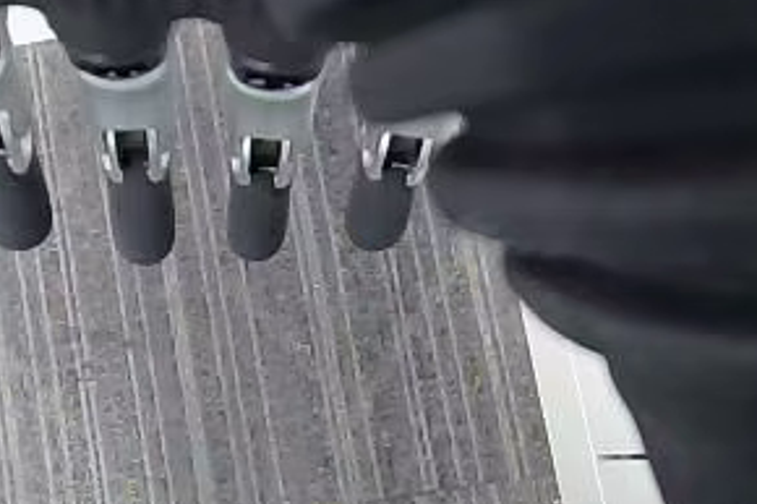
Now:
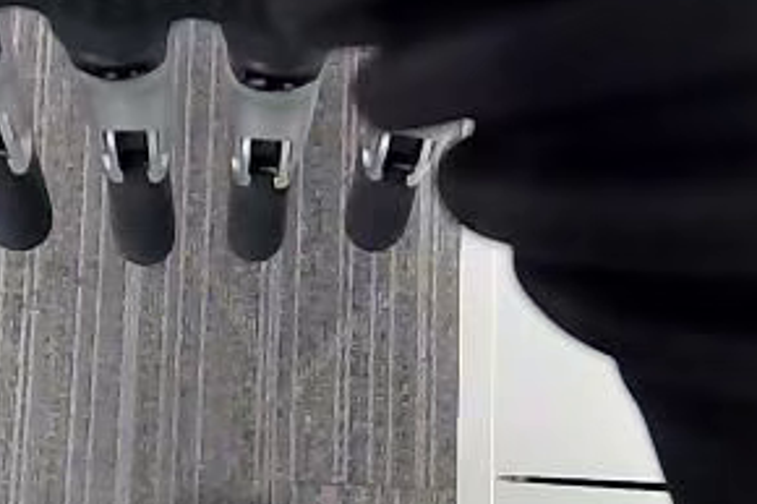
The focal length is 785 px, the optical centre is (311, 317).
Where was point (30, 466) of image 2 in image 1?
out of view
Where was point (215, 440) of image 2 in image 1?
[296, 473]
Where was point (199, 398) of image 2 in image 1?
[271, 435]
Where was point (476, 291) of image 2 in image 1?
hidden
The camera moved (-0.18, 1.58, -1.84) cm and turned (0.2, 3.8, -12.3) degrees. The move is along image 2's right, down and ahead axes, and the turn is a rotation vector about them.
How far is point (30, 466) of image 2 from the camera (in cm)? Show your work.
In image 1: out of view, so can't triangulate
Estimated depth ≈ 59.7 cm
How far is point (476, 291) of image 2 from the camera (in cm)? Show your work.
In image 1: hidden, so can't triangulate
Estimated depth ≈ 62.2 cm
